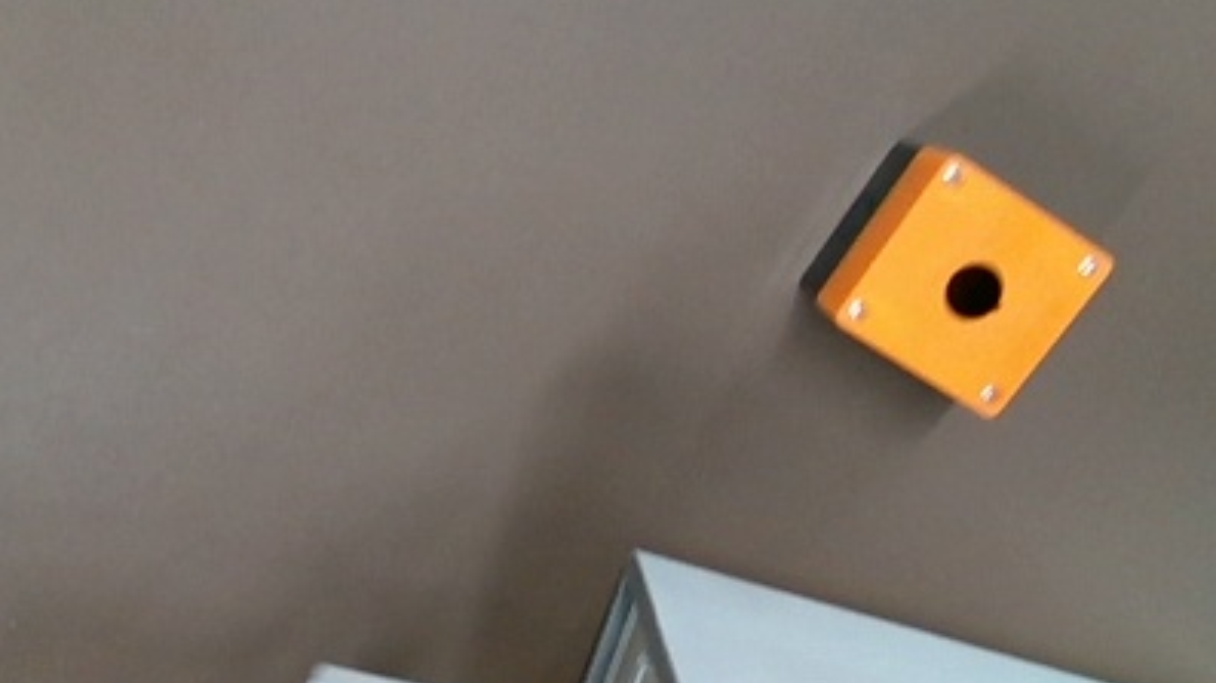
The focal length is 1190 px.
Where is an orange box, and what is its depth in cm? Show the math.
Location: (963, 283)
Endpoints: (898, 363), (1012, 192)
Span in pixels = √((1012 − 898)² + (363 − 192)²) = 206 px
Real span ≈ 7.2 cm
Distance from the camera = focal length × real span / span in pixels = 1190 × 7.2 / 206 = 41.6 cm
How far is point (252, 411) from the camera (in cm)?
52.6
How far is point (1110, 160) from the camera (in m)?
0.480
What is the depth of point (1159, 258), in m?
0.494
